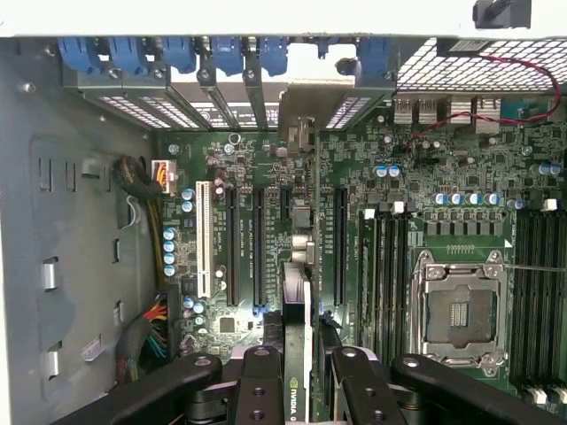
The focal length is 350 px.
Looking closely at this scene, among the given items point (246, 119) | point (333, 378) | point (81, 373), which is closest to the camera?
point (333, 378)

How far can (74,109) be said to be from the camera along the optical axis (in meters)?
0.16

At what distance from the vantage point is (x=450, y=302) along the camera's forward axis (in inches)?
10.62

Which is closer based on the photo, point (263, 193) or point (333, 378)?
point (333, 378)

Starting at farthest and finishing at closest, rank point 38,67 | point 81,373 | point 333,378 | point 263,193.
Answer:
point 263,193 → point 81,373 → point 38,67 → point 333,378

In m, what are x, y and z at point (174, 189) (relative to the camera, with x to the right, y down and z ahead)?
(-0.080, -0.020, 0.258)

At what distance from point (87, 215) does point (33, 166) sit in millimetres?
45

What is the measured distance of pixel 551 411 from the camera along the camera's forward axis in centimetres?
28.6

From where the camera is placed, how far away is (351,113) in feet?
0.67

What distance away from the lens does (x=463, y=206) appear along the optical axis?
26.7 centimetres

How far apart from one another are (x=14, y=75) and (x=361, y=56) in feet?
0.43

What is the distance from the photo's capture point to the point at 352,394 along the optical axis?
8.5 cm

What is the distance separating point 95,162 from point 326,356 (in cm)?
15.3

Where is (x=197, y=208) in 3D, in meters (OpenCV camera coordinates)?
(-0.062, -0.006, 0.251)

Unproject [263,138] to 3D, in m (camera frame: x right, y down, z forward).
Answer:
(-0.014, -0.059, 0.264)

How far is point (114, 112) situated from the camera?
0.19 m

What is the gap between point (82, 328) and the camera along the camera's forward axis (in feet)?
0.57

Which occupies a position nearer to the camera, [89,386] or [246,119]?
[89,386]

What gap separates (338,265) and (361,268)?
0.060 feet

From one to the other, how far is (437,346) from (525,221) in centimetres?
11.8

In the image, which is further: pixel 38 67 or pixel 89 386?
pixel 89 386

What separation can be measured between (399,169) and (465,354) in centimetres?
15.6

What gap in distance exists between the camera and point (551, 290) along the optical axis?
0.27 meters
